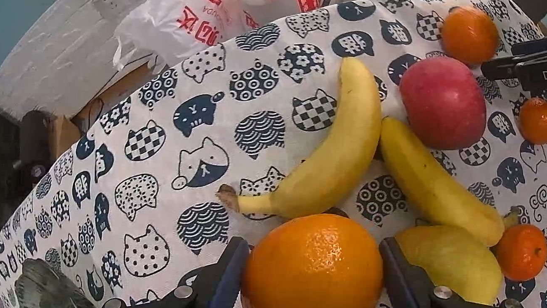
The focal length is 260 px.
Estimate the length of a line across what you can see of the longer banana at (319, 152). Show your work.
Real size ≈ 12.3 cm
Edges: (261, 213), (378, 92)
Size in pixels = sqrt((378 - 261)^2 + (213 - 92)^2) = 168 px
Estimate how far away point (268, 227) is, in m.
0.180
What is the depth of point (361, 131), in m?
0.173
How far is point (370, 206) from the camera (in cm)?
19.0
